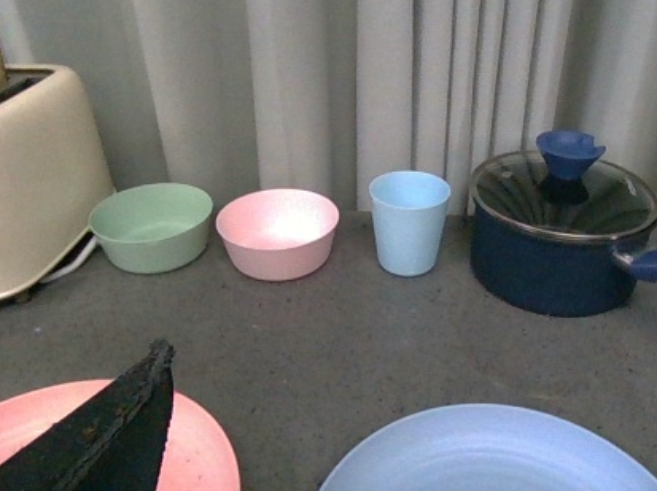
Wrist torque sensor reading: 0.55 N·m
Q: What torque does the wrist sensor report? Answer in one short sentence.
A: The wrist torque sensor reports 0.55 N·m.
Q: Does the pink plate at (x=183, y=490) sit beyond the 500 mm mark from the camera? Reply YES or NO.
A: NO
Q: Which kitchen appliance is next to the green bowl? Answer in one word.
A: toaster
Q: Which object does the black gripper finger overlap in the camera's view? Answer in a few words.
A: the pink plate
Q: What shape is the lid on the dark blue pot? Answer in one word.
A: round
